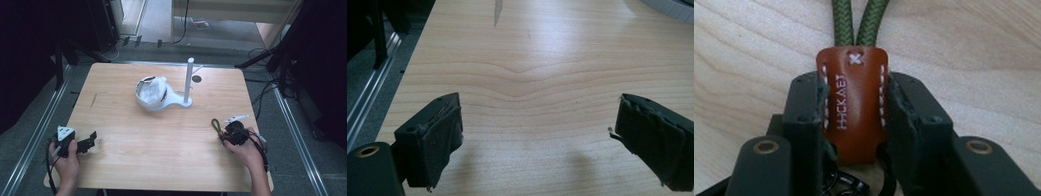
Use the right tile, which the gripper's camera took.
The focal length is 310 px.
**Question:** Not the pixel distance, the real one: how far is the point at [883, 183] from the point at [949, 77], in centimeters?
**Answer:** 4.7 centimeters.

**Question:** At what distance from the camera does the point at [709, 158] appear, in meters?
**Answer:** 0.104 meters.

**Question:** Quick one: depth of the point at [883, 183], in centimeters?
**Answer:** 10.3 centimeters.

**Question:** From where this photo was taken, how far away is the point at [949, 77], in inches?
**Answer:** 4.7 inches.

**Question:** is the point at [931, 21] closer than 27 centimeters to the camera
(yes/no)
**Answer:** Yes.

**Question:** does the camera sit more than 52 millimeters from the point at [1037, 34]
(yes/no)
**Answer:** Yes.

